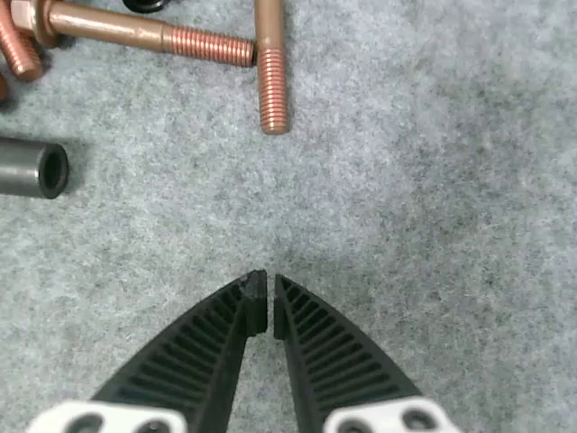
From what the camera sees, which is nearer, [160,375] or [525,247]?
[160,375]

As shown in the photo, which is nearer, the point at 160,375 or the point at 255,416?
the point at 160,375

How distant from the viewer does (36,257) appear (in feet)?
0.438

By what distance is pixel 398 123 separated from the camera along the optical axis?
146 mm

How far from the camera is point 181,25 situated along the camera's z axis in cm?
14.4

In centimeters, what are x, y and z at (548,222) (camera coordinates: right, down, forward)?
(9.0, 0.2, 14.7)

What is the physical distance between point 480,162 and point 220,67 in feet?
0.325

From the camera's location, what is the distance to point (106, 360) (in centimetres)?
13.2

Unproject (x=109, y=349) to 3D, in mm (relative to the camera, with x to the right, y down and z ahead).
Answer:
(-61, 43, 133)

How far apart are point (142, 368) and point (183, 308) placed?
0.048m

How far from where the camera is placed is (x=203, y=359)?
0.095m

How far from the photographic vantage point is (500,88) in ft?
0.492

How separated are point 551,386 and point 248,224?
0.392 feet

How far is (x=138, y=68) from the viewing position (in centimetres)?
14.2

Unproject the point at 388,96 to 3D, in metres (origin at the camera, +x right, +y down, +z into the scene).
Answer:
(0.033, -0.043, 0.147)

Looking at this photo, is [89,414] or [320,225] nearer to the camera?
[89,414]

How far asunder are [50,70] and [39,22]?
0.017 meters

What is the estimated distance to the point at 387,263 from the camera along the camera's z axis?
142 millimetres

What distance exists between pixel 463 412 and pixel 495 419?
11 millimetres

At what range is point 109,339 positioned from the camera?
133mm

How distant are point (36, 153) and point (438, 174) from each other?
5.14 inches
